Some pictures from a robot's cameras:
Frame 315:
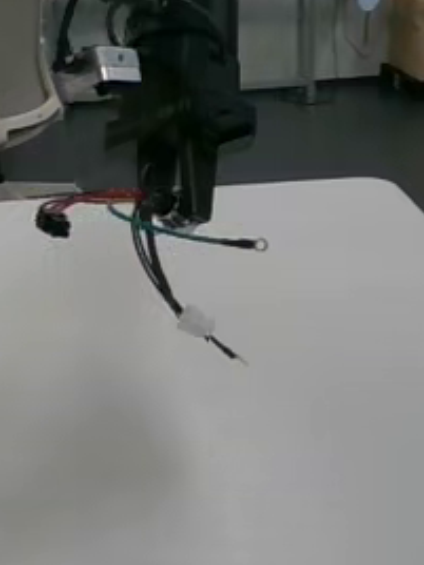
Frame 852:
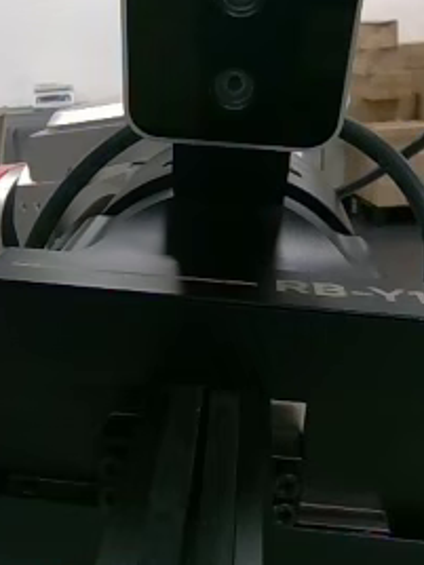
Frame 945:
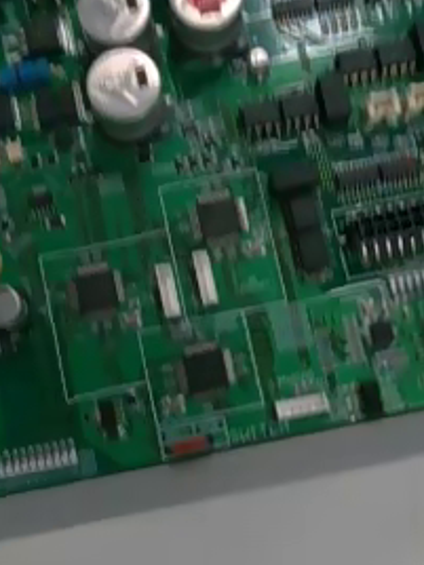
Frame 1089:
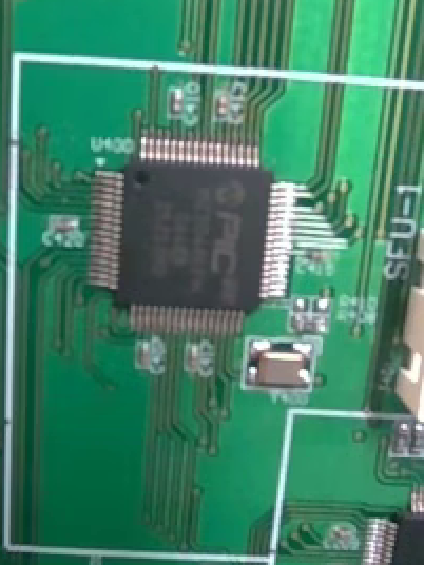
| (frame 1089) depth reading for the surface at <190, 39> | 5.3cm. |
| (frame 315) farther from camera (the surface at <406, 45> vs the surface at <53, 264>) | The surface at <406, 45>. |
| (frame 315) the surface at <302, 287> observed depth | 91.5cm. |
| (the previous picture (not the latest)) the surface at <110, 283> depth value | 20.4cm. |
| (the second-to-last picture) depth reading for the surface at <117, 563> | 33.1cm. |
